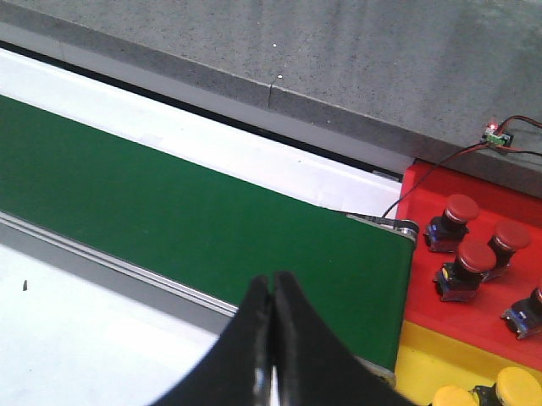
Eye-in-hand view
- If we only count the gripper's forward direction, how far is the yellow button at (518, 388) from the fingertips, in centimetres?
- Roughly 17.0 cm.
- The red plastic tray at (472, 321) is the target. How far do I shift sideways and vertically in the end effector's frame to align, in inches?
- Go 8.7 in to the right and 8.9 in down.
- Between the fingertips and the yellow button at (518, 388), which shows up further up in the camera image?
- In the camera image, the fingertips appear further up.
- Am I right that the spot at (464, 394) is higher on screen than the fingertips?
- No.
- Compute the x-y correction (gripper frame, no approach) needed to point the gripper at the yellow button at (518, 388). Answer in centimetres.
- The alignment correction needed for the yellow button at (518, 388) in the gripper frame is 20.2 cm to the right and 20.1 cm down.
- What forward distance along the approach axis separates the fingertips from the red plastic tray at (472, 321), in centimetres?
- 29.1 cm more.
